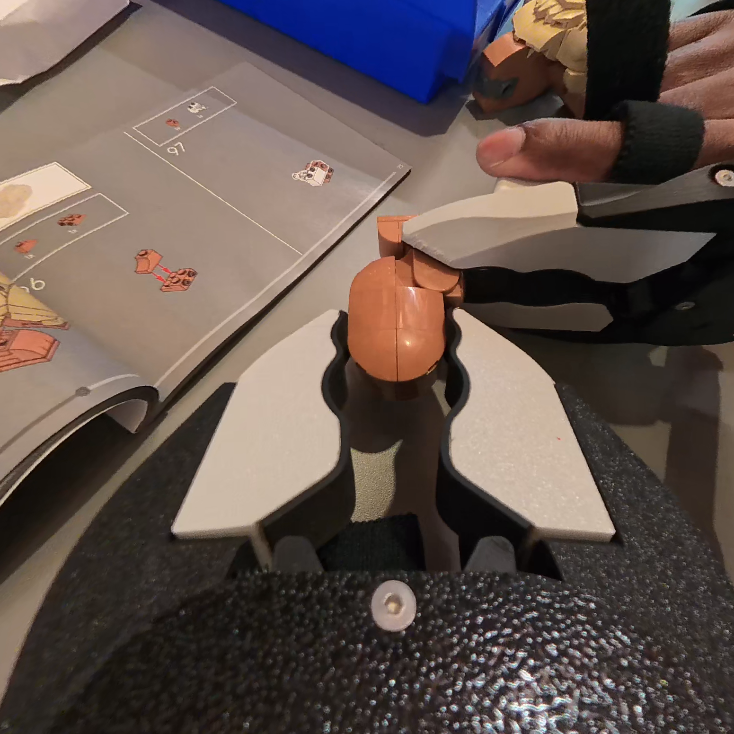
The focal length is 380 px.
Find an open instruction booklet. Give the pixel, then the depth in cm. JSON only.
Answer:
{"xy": [141, 236], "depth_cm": 17.8}

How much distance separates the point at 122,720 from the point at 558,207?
0.428 ft

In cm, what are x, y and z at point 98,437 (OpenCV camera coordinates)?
(-9.6, 2.5, 15.1)

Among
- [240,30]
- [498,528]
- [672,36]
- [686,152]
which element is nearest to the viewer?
[498,528]

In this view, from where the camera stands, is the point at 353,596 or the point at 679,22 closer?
the point at 353,596

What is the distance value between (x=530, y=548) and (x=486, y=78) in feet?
0.925

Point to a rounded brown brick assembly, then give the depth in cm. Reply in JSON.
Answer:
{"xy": [394, 324], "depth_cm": 11.8}

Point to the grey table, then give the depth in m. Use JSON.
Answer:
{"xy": [436, 147], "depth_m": 0.236}

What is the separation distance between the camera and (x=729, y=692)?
0.044 meters

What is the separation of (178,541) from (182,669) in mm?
20

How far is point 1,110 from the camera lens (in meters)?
0.199

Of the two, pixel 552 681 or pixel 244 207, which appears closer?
pixel 552 681

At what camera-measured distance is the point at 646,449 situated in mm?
176

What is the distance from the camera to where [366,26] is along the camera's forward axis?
8.76 inches

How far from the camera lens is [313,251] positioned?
19.0cm

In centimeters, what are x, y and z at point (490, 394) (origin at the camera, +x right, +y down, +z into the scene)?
(3.0, 0.6, 8.7)

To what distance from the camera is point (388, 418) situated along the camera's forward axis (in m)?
0.167

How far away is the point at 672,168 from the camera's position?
4.08 inches

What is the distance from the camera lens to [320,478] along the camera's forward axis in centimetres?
7.2

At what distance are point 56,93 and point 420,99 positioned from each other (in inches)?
8.09
